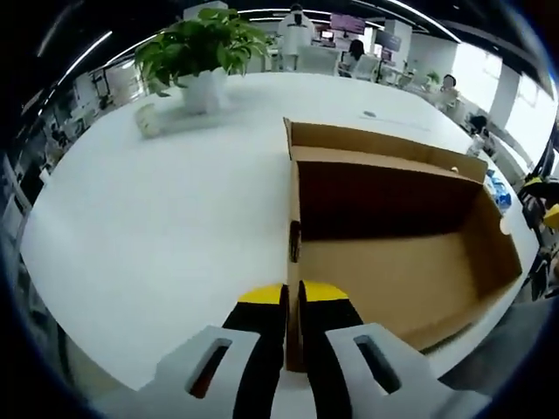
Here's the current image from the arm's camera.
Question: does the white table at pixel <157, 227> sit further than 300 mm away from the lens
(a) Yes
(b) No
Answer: (b) No

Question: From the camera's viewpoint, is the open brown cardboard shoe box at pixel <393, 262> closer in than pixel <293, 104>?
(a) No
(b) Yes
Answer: (b) Yes

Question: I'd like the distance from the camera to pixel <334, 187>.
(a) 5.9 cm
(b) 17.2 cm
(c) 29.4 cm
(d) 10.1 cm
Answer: (b) 17.2 cm

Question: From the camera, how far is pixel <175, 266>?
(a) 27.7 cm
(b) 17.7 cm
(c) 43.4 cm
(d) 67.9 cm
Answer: (b) 17.7 cm

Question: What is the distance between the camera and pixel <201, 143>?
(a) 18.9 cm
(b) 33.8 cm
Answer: (b) 33.8 cm

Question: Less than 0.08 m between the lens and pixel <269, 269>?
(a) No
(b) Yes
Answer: (a) No

